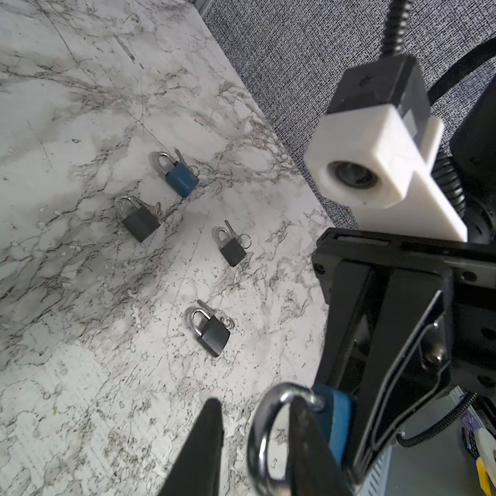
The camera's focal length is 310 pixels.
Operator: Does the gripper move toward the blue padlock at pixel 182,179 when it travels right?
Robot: Nope
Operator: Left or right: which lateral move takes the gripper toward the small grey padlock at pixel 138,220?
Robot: Left
